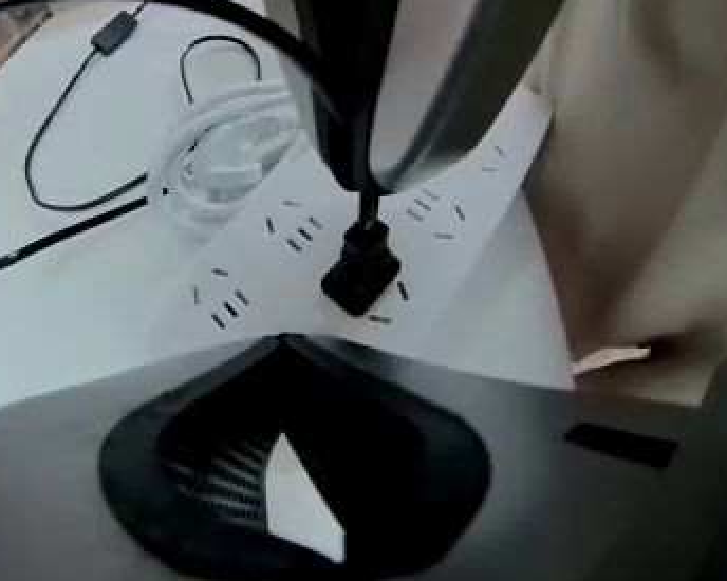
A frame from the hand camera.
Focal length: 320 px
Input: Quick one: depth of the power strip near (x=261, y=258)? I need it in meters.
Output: 0.125 m
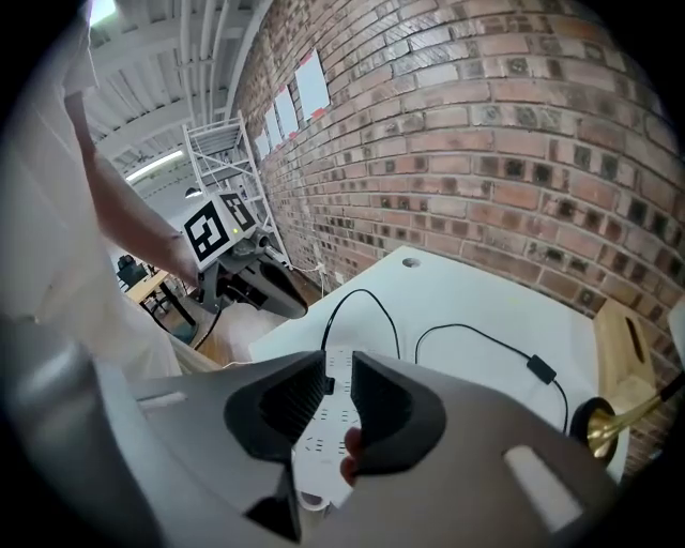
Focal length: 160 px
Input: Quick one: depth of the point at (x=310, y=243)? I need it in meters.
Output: 1.302 m
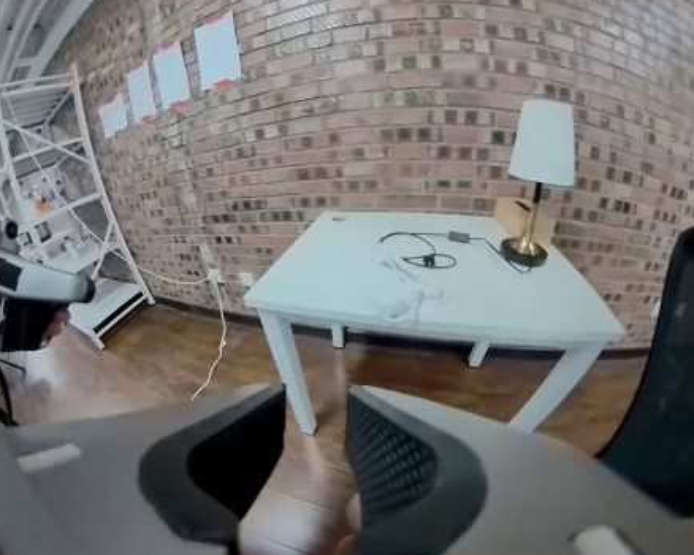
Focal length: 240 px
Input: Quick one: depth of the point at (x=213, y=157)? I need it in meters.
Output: 0.937 m
